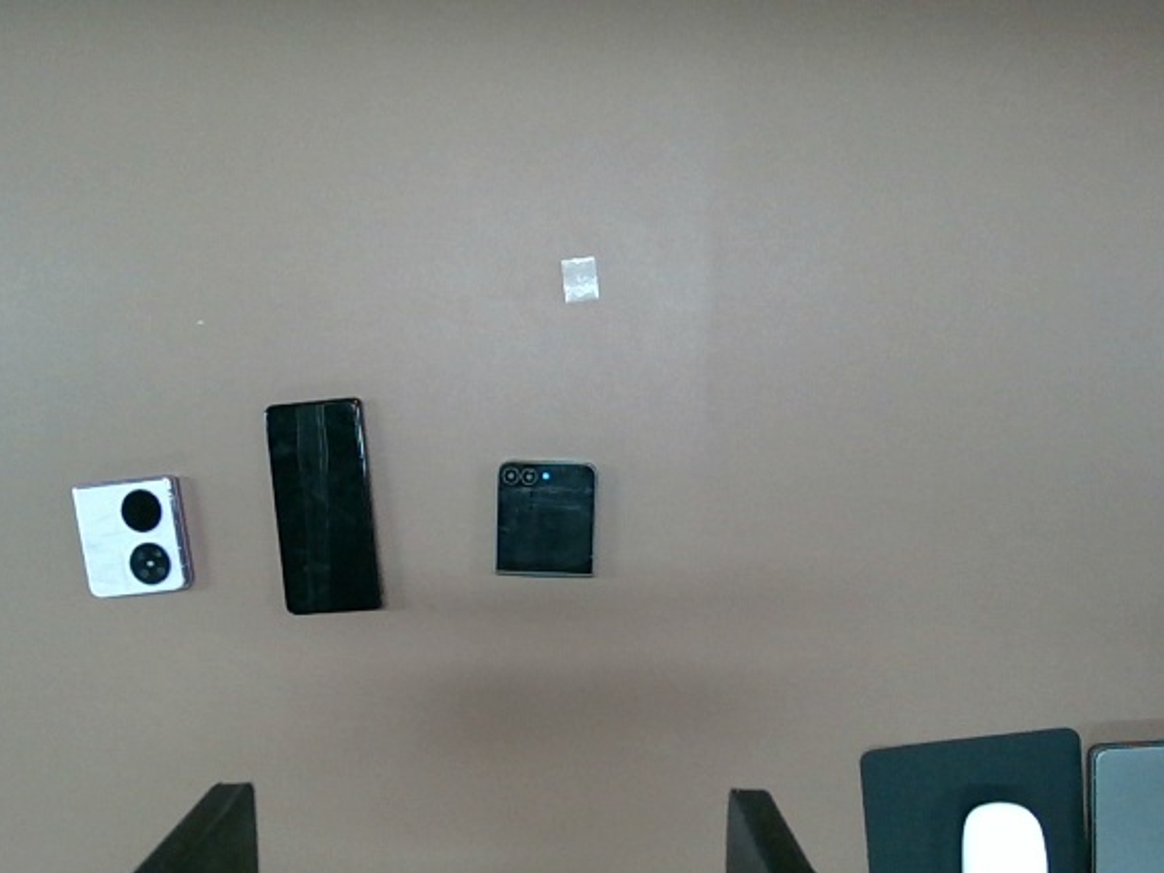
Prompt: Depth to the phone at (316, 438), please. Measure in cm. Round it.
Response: The phone at (316, 438) sits about 58 cm away.

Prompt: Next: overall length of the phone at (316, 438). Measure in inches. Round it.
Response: Best guess, 6 in.

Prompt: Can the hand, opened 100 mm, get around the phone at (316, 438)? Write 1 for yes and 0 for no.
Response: 1

